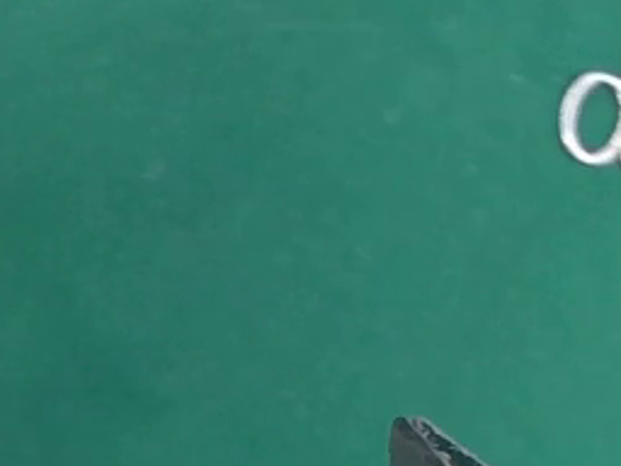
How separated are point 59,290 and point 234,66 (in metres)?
0.07

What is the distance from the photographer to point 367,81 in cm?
27.3

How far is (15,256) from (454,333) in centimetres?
13.7

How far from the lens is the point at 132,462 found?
258 millimetres

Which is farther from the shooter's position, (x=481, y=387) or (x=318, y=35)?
(x=481, y=387)

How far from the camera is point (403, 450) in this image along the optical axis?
5.45 inches

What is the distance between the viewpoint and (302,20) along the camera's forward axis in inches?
10.30

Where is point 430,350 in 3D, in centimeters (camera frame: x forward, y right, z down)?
(29.5, 3.7, 3.7)

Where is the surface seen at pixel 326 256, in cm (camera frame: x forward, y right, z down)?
(27.5, 0.4, 0.7)

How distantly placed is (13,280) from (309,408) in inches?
3.76

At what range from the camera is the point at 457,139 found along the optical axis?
0.944ft

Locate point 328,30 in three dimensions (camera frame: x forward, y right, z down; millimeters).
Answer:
(265, 5, -56)

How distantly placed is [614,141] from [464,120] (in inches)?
2.24

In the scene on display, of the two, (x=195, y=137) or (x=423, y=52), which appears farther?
(x=423, y=52)

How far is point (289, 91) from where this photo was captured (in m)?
0.26

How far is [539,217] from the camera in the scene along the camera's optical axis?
0.999 ft

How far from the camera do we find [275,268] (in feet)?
0.88

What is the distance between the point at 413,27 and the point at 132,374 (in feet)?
0.41

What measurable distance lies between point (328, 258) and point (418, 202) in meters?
0.03

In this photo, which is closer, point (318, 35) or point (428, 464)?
point (428, 464)

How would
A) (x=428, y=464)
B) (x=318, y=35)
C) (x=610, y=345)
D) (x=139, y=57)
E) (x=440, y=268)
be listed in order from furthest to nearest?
(x=610, y=345)
(x=440, y=268)
(x=318, y=35)
(x=139, y=57)
(x=428, y=464)

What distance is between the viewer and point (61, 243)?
24.1cm

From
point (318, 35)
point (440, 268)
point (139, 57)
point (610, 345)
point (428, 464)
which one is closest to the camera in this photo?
point (428, 464)
